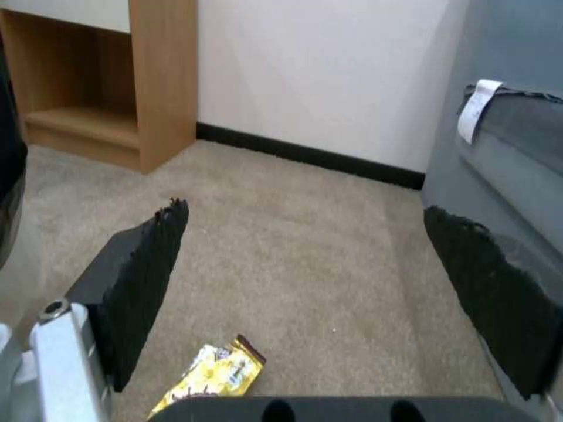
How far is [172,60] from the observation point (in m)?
0.858

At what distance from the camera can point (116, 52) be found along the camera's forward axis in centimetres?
103.1

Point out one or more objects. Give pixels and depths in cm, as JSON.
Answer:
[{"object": "wooden nightstand", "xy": [117, 77], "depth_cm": 105.6}, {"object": "blue-grey sofa", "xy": [516, 164], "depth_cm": 42.5}, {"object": "gold-yellow wrapper", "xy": [211, 375], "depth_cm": 36.4}]

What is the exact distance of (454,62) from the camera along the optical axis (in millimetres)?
840

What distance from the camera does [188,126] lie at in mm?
1001

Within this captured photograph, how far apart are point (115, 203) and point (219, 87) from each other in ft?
1.659

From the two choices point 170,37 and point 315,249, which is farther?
point 170,37

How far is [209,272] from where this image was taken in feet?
1.761

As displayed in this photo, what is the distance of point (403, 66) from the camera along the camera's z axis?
0.882 metres

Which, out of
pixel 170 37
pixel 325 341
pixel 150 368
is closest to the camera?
pixel 150 368

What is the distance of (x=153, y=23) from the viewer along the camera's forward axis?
2.475ft

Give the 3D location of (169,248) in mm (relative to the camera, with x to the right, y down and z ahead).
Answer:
(-41, 10, 103)

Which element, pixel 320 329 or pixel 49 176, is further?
pixel 49 176

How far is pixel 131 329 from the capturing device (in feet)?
0.260

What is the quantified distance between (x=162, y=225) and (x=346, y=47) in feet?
3.040

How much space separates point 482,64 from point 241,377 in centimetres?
77.3

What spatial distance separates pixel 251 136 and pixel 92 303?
100.7 cm

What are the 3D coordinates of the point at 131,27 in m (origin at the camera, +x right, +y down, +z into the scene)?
(-0.363, -0.335, 0.684)
